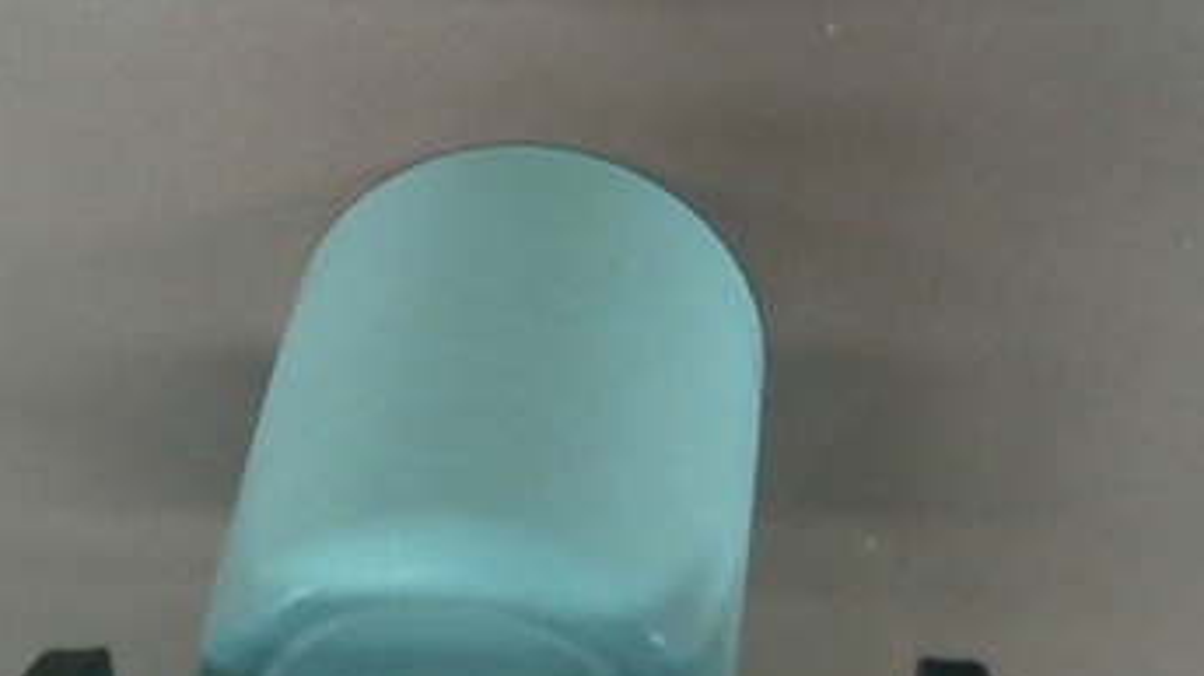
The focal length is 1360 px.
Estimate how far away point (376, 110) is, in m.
0.198
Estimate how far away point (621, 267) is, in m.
0.181
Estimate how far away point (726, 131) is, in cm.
19.8
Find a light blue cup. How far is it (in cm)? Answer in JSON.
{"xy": [474, 621], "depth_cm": 13.0}
